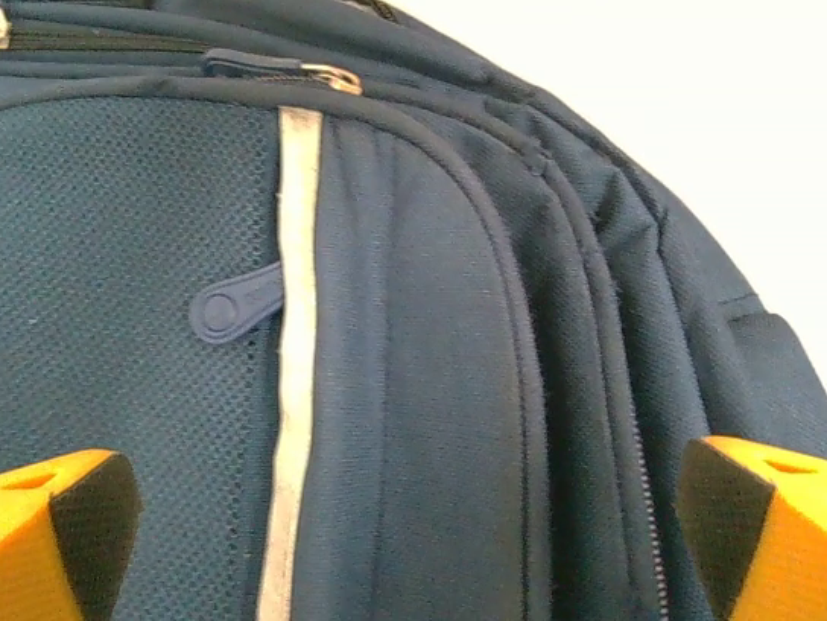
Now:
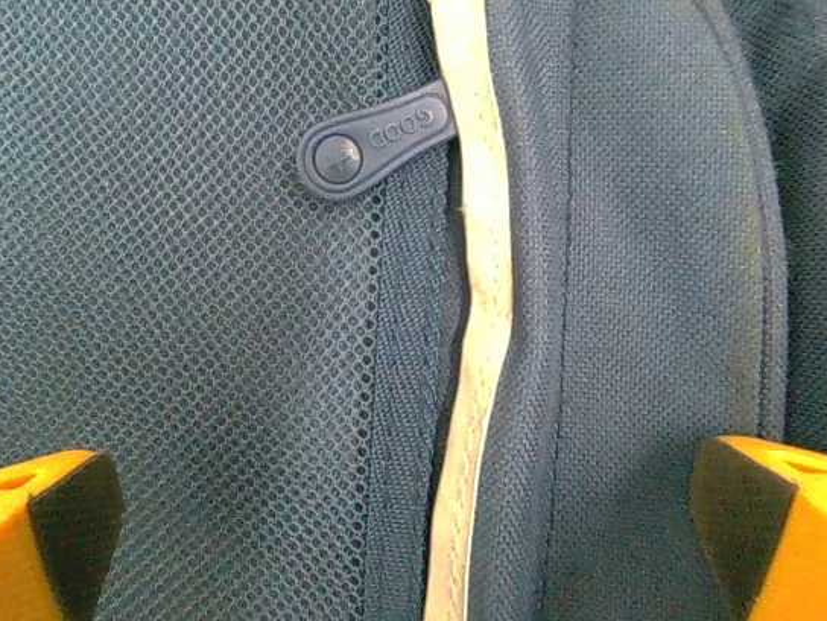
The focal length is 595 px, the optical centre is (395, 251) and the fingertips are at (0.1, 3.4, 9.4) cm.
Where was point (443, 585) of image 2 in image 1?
out of view
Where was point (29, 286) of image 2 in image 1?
out of view
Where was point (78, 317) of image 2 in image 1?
[15, 437]
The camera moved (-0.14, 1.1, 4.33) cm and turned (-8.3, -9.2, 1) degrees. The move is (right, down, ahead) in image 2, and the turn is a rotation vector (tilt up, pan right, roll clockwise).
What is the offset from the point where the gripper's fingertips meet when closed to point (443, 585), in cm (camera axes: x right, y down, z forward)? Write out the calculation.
In image 1: out of view, so can't triangulate
Depth ≈ 9.2 cm
Right of the camera = (x - centre x) * depth / focal length = (443 - 395) * 9.2 / 595 = 0.7 cm
Down from the camera = (y - centre y) * depth / focal length = (585 - 251) * 9.2 / 595 = 5.2 cm
From the fingertips = (right, down, depth) - fingertips = (0.7, 5.2, 9.2) - (0.1, 3.4, 9.4) = (0.6, 1.8, -0.2) cm
Between the fingers? maybe
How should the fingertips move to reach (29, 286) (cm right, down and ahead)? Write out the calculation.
In image 1: out of view, so can't triangulate
Depth ≈ 10.8 cm
Right of the camera = (x - centre x) * depth / focal length = (29 - 395) * 10.8 / 595 = -6.6 cm
Down from the camera = (y - centre y) * depth / focal length = (286 - 251) * 10.8 / 595 = 0.6 cm
From the fingertips = (right, down, depth) - fingertips = (-6.6, 0.6, 10.8) - (0.1, 3.4, 9.4) = (-6.7, -2.8, 1.4) cm
Between the fingers? no
